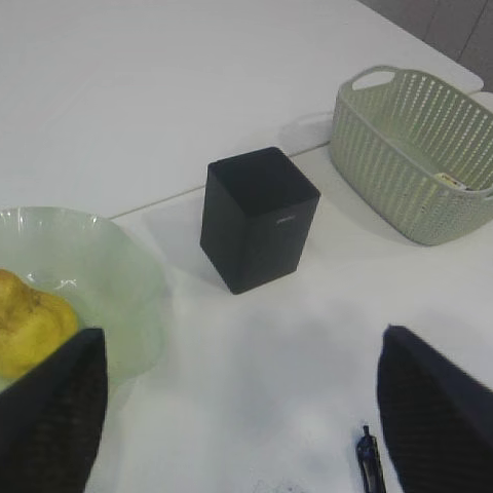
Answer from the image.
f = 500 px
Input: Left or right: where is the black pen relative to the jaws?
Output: Relative to the end effector, the black pen falls on the right.
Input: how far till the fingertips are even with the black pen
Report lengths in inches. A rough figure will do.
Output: Ignoring sideways offset, the black pen is ahead of the fingertips along the gripper's axis by 8 inches.
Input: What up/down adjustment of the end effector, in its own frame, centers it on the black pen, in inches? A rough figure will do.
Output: Aligning the fingers with the black pen, as seen in the wrist camera, takes a vertical move of 9 inches down.
